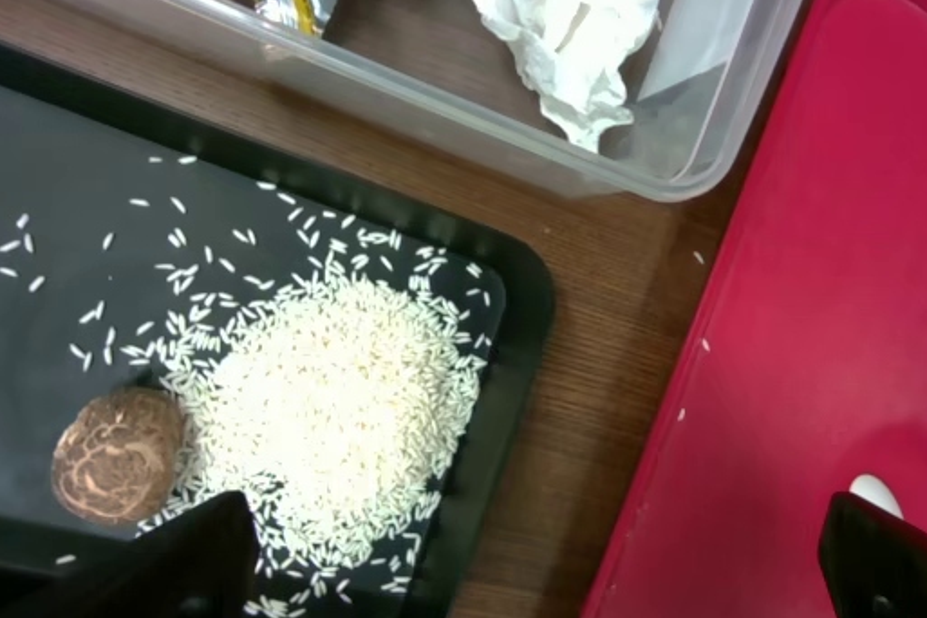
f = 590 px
Query: how should the end effector move to reach the black tray at 22,530, relative to itself
Use inches. A rough figure will do. Leave out the unit. Count left and down and forward as positive.
Result: 7, 4, 3
Query: My fingers vs the red tray at 909,322: how far apart, left to right? Use inches. A rough figure will do. Leave out the unit. Positive means left.
Result: -8
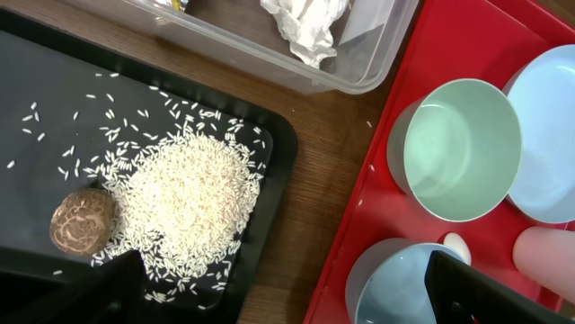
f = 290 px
Query: My fingers vs the black tray at 27,261: how far apart, left to right? Use inches. A rough figure will do. Leave out the unit. Count left as positive.
Result: 8
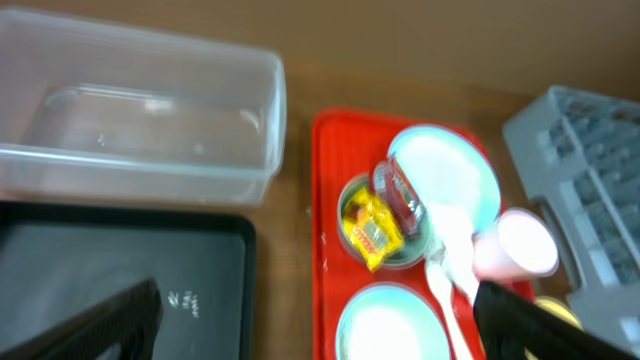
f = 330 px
Query: My fingers vs the shiny yellow snack wrapper at 372,230: how far apart, left to right? Use inches. A rough figure will do. Leave out the unit. Use signs: + is left.
Result: -2
